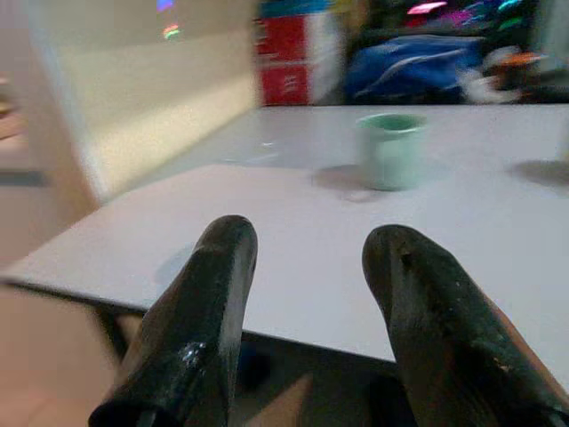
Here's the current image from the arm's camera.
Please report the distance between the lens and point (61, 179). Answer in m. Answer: Approximately 0.479 m
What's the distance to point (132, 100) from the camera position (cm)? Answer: Approximately 55.1 cm
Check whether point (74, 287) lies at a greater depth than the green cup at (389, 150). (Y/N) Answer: N
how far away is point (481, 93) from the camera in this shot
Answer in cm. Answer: Approximately 80.2 cm
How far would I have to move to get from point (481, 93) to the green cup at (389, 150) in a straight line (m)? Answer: Approximately 0.548 m
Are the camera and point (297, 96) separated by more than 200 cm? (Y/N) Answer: N
